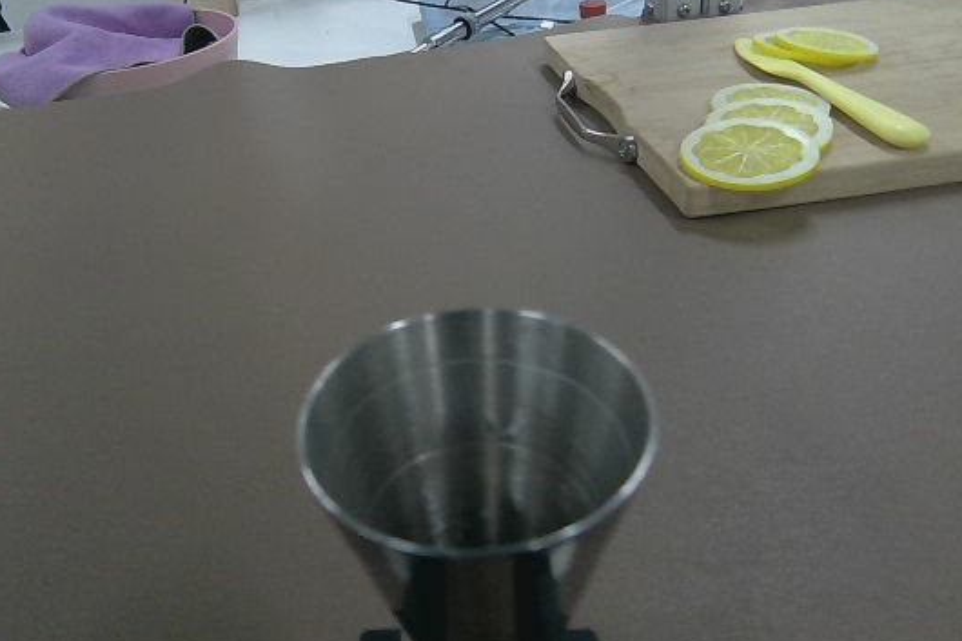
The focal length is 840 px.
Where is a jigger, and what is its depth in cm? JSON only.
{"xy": [478, 443], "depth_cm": 14.2}
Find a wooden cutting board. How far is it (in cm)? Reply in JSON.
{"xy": [652, 78], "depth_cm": 49.2}
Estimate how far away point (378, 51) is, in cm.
99.0
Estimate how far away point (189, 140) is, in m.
0.515
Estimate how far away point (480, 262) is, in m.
0.366
